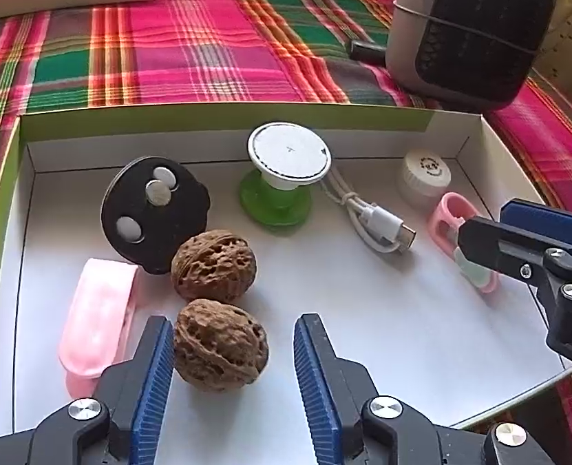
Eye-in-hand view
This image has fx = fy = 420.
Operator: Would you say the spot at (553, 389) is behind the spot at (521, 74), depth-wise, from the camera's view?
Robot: No
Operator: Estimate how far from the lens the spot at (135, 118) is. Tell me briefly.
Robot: 16.5 cm, roughly.
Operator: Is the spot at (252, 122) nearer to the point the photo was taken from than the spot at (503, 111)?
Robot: Yes
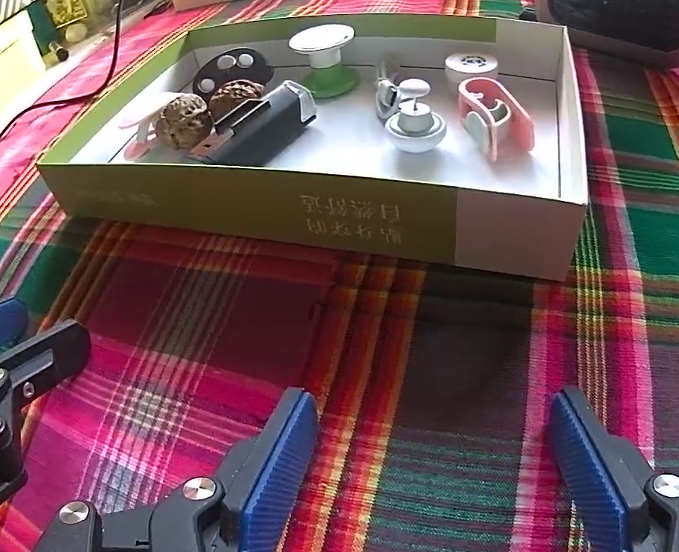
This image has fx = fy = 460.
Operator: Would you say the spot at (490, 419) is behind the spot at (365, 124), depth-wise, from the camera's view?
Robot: No
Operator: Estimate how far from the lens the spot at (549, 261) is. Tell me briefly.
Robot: 13.3 cm, roughly.
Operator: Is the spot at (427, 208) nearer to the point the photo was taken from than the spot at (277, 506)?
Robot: No
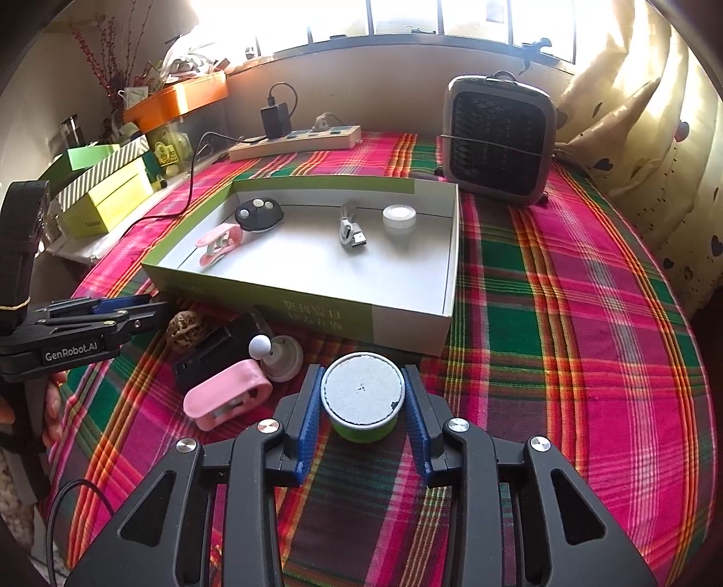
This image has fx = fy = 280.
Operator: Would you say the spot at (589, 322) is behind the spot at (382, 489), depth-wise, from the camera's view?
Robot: Yes
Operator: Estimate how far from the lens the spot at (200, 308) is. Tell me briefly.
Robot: 18.9 cm, roughly.
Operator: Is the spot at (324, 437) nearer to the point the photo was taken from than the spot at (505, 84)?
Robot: Yes
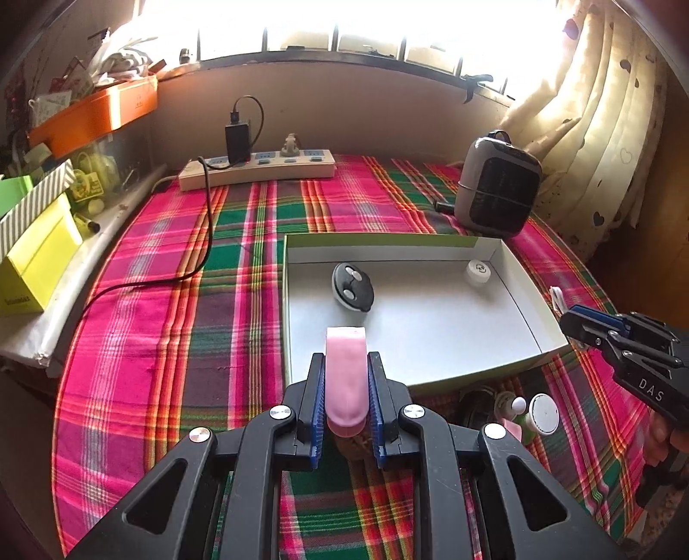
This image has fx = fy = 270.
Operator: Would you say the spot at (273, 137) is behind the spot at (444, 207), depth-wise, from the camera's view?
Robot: Yes
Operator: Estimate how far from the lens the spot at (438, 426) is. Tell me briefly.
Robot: 6.9 cm, roughly.
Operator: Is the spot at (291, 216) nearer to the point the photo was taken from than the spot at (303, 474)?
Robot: No
